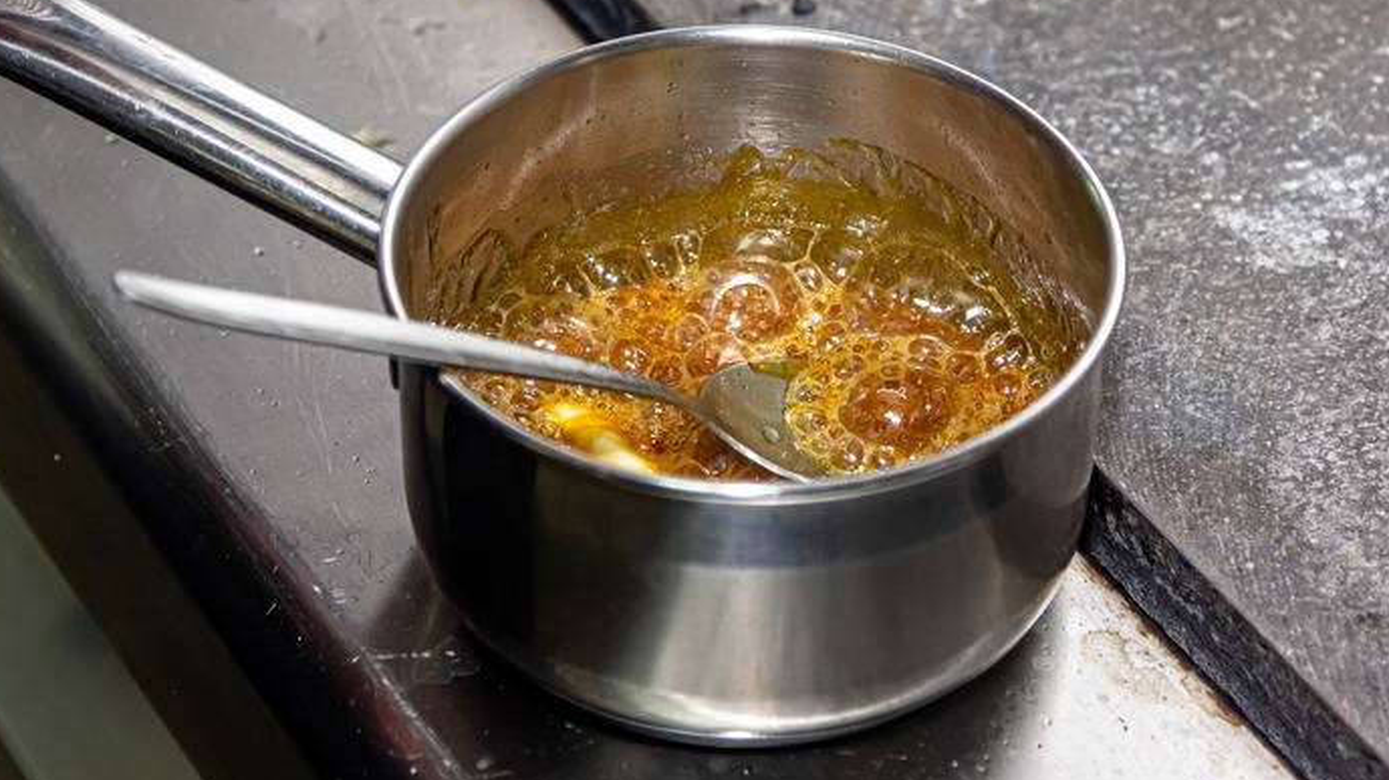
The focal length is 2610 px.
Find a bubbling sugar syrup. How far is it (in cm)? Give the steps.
Position in the image: (779, 293)
Edge pixels: (440, 317), (1075, 311)
Size in the image = sqrt((1075 - 440)**2 + (317 - 311)**2) = 635 px
True size ~ 15.6 cm
Depth = focal length * true size / size in the image = 2610 * 15.6 / 635 = 64.1 cm
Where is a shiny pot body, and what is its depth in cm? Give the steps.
Position in the image: (702, 547)
Edge pixels: (678, 33), (793, 740)
Size in the image = sqrt((793 - 678)**2 + (740 - 33)**2) = 716 px
True size ~ 15.1 cm
Depth = focal length * true size / size in the image = 2610 * 15.1 / 716 = 55.0 cm
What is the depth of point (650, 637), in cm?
53.6
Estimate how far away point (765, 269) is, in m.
0.656
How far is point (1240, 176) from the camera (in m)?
0.743
